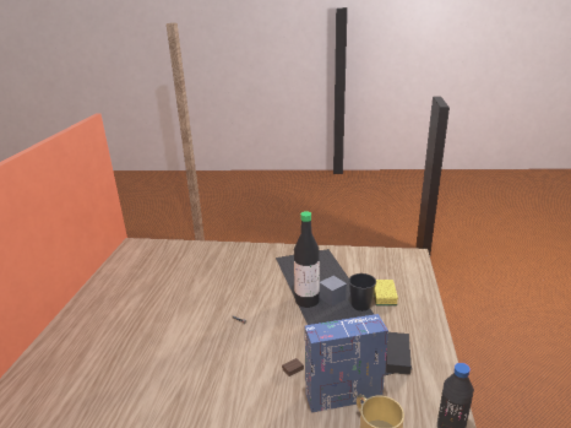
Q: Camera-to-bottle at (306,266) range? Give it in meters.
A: 1.4 m.
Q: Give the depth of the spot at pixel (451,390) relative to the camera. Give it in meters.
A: 1.0 m.
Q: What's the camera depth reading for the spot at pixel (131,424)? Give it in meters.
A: 1.1 m.
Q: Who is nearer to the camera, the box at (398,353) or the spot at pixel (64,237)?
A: The box at (398,353).
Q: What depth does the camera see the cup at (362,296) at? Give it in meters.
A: 1.4 m.
